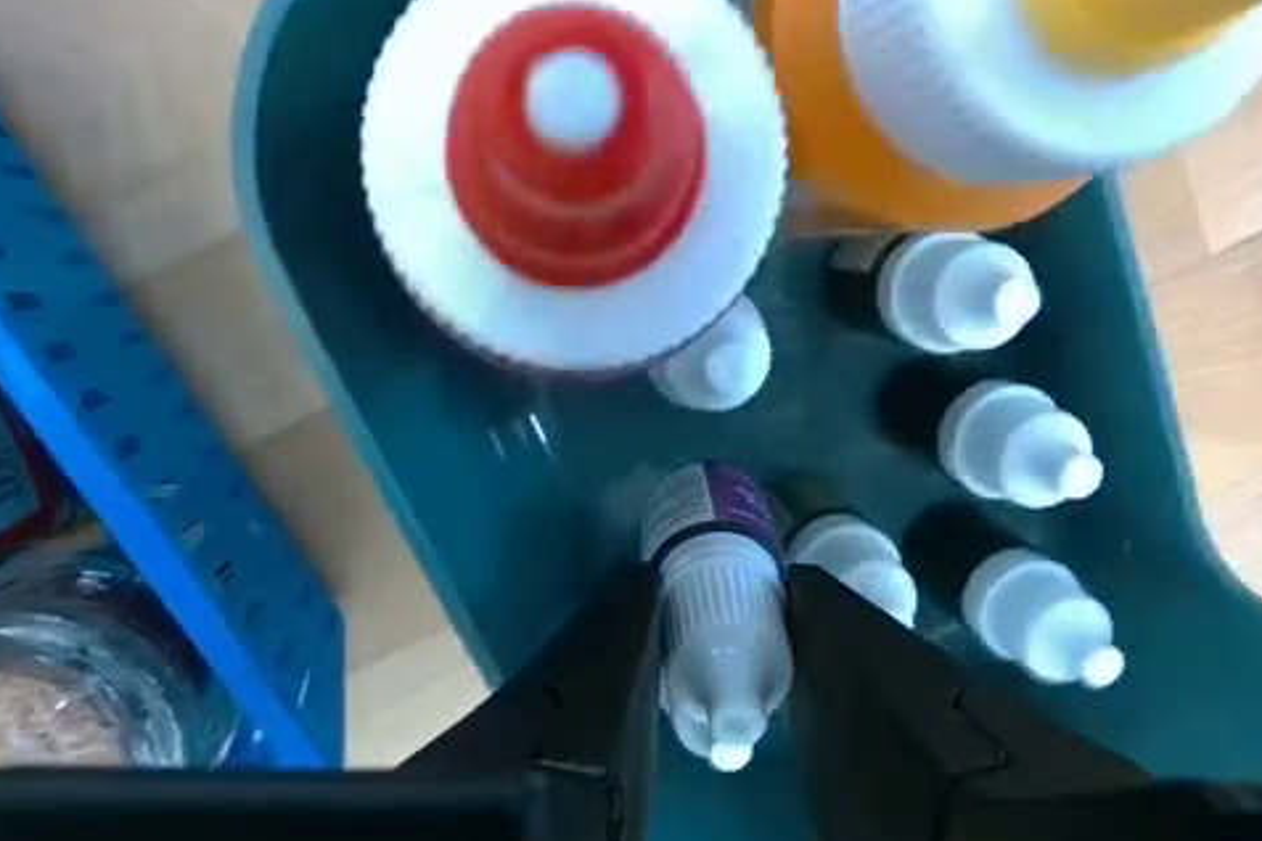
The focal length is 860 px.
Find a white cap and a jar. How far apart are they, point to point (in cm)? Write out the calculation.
White cap: pixel (1017, 456), depth ~ 12.2 cm
Jar: pixel (54, 678), depth ~ 10.0 cm
Difference in the image plane ~ 12.5 cm
Depth difference = 12.2 - 10.0 = 2.2 cm
Distance = sqrt(difference in the image plane**2 + depth difference**2) = sqrt(12.5**2 + 2.2**2) = 12.7 cm
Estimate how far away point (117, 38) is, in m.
0.13
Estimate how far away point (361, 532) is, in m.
0.16
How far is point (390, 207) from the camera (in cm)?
5.3
